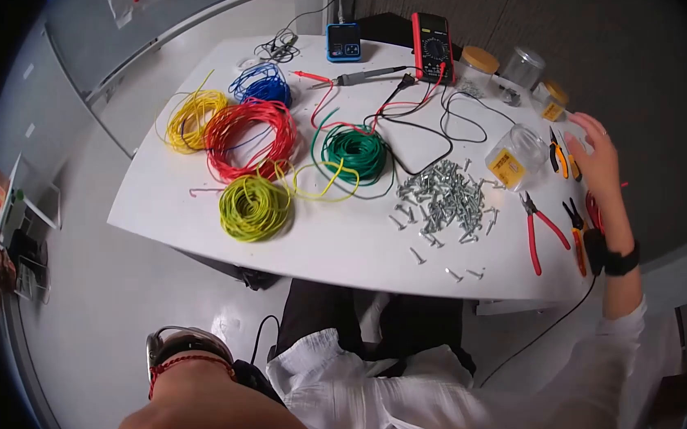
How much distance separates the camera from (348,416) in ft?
0.584

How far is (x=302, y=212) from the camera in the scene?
0.344 metres

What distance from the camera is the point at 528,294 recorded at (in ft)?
0.972

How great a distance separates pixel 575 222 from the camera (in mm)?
341

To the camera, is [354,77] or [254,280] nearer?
[354,77]

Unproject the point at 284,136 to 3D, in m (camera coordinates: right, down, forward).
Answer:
(-0.090, -0.116, 0.355)

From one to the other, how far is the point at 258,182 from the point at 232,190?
38mm

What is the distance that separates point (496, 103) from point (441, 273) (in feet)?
1.422

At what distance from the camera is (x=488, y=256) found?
1.061 feet

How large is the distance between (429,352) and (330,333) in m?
0.203

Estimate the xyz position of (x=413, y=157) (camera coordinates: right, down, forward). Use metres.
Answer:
(0.110, -0.091, 0.380)

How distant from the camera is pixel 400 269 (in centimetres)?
31.2

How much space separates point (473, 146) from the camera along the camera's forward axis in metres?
0.401

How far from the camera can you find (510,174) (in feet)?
1.157

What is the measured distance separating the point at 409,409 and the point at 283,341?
0.335 metres

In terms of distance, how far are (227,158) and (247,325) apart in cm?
78.6

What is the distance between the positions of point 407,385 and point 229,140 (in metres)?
0.442

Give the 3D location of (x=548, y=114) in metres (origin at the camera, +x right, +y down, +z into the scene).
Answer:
(0.539, -0.276, 0.460)

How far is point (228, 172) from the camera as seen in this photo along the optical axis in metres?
0.332
